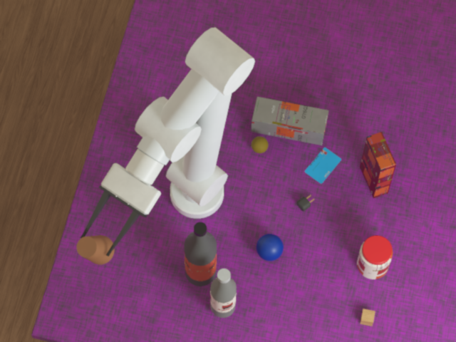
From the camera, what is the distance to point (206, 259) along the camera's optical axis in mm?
3716

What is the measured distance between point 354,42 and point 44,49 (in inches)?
48.92

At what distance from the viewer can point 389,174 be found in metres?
3.86

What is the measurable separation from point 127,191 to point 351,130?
73.3cm

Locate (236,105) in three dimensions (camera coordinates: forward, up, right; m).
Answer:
(4.074, 0.166, 0.023)

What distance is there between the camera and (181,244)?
392.8 centimetres

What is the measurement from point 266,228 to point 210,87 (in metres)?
0.62

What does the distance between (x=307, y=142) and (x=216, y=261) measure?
42.9 cm

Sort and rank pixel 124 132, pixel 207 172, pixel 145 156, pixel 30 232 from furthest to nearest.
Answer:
pixel 30 232
pixel 124 132
pixel 207 172
pixel 145 156

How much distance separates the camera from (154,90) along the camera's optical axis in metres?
4.09

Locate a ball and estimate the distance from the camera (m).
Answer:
(269, 247), 3.859 m

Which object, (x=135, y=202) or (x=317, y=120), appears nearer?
(x=135, y=202)

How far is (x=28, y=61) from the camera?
4986 mm

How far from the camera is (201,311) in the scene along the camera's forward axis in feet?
12.67

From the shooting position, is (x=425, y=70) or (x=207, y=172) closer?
(x=207, y=172)

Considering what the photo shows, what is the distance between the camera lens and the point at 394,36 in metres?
4.16

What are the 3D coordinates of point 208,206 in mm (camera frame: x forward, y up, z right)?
(3930, -87, -48)

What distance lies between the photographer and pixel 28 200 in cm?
480.7
